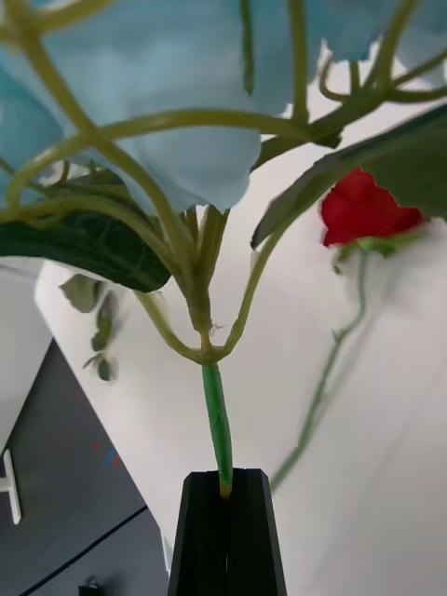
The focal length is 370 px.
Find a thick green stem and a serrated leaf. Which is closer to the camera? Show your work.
Thick green stem: at (320, 398), depth ≈ 31.7 cm
Serrated leaf: at (81, 292), depth ≈ 67.9 cm
Depths: 31.7 < 67.9
Answer: thick green stem
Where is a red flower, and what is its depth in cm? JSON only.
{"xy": [356, 206], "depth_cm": 26.4}
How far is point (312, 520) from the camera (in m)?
0.298
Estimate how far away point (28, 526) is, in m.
2.152
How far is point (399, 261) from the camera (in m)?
0.296
